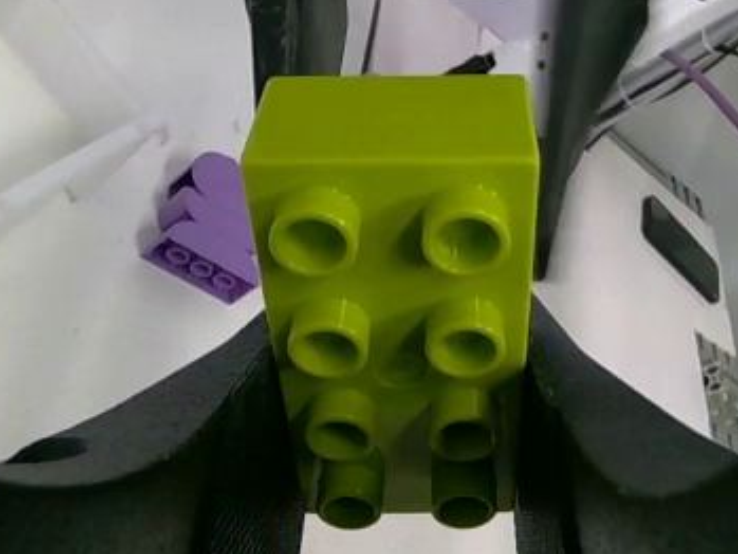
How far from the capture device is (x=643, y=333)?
0.861 meters

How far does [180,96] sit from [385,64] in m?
0.235

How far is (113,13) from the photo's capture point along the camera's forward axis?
0.557 m

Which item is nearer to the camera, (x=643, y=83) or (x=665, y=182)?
(x=643, y=83)

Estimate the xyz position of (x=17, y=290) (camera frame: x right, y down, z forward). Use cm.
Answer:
(-17.9, 0.6, 44.3)

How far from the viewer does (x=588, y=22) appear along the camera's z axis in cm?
14.2

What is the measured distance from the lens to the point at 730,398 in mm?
907

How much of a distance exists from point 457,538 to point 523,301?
51.3 cm

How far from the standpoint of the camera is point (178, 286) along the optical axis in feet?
1.667

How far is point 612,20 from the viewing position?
0.472 ft

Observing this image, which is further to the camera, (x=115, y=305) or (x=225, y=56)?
(x=225, y=56)

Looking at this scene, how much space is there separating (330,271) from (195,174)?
1.429ft

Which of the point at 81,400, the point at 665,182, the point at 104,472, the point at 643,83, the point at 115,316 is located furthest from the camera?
the point at 665,182

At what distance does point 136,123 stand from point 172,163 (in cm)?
10.5

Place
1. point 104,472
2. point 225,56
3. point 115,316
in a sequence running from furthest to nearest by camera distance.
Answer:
point 225,56
point 115,316
point 104,472

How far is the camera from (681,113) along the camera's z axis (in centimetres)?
104.5

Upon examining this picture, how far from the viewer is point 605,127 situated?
0.987 metres

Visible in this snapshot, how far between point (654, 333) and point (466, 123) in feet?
2.784

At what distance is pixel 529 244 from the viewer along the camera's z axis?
3.63 inches

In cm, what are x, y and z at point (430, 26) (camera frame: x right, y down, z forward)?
(6.2, -25.3, 81.4)

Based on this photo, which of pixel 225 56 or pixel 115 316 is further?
pixel 225 56

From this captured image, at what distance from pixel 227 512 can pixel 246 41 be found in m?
0.590

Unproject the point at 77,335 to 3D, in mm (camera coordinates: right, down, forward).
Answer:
(-153, 29, 455)
